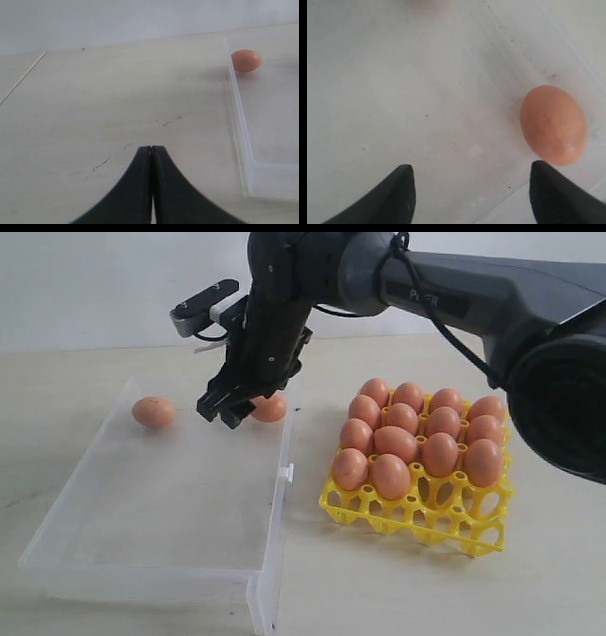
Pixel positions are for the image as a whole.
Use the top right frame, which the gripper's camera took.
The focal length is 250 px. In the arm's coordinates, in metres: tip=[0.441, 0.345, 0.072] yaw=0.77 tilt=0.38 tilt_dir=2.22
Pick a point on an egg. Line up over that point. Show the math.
Egg: pixel (554, 124)
Where the gripper would land: (463, 153)
Error right in the picture ~ 0.057 m
Error up in the picture ~ 0.027 m
Picture right, in the arm's axes = (cos(yaw), sin(yaw)) = (cos(0.77), sin(0.77)) = (0.718, 0.696)
Picture up, in the arm's axes = (-sin(yaw), cos(yaw)) = (-0.696, 0.718)
Move = error right * picture right + error up * picture up = 0.057 * (0.718, 0.696) + 0.027 * (-0.696, 0.718) = (0.022, 0.059) m
Target = tip + move = (0.441, 0.345) + (0.022, 0.059) = (0.463, 0.404) m
Length of the move = sqrt(0.022**2 + 0.059**2) = 0.063 m
Lined up already (within 0.02 m)? 0.063 >= 0.02, so no
